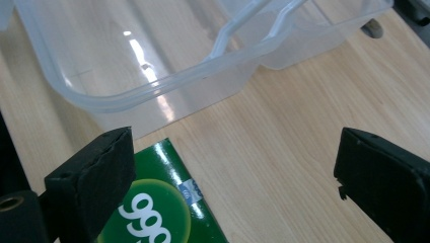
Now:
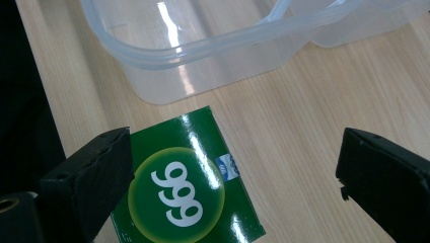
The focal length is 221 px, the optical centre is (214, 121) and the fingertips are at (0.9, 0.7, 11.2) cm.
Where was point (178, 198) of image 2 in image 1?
[146, 228]
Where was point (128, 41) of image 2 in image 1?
[94, 85]
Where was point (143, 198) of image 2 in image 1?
[112, 234]
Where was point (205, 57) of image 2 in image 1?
[166, 92]
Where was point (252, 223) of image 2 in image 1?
[219, 241]
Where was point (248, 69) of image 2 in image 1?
[210, 97]
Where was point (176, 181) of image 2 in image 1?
[143, 212]
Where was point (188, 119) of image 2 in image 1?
[155, 150]
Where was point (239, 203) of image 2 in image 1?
[205, 224]
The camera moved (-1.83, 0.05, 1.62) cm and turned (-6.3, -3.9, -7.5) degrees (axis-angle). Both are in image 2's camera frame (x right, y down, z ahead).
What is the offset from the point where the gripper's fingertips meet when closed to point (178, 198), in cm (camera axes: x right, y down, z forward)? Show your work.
Same point in image 1: (146, 228)
Lens distortion: small, but the parallax is too slight for a reliable depth
Depth ≈ 12.4 cm
Right of the camera = (x - centre x) · depth / focal length = (178 - 214) · 12.4 / 221 = -2.0 cm
Down from the camera = (y - centre y) · depth / focal length = (198 - 121) · 12.4 / 221 = 4.3 cm
From the fingertips = (right, down, depth) - fingertips = (-2.0, 4.3, 12.4) - (0.9, 0.7, 11.2) = (-2.9, 3.6, 1.2) cm
Is that point where the fingertips would close? no
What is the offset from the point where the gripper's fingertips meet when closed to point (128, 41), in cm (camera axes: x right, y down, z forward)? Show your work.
Same point in image 1: (94, 85)
Lens distortion: small
Corrected for the turn = (94, 85) rotated by (6.3, 3.9, 7.5) degrees = (117, 47)
Parallax in x = 117 - 128 = -11 px
Pixels from centre = 117 - 214 = -97 px
Depth = (focal length · move right - pixels from centre · move ahead) / parallax = (221 · (-1.83) - (-97) · 1.62) / (-11) = (-404.43 - (-157.14)) / (-11) = -247.29 / (-11) = 22.5 cm
Right of the camera = (x - centre x) · depth / focal length = (128 - 214) · 22.5 / 221 = -8.8 cm
Down from the camera = (y - centre y) · depth / focal length = (41 - 121) · 22.5 / 221 = -8.1 cm
From the fingertips = (right, down, depth) - fingertips = (-8.8, -8.1, 22.5) - (0.9, 0.7, 11.2) = (-9.7, -8.8, 11.3) cm
Is that point where the fingertips would close? no
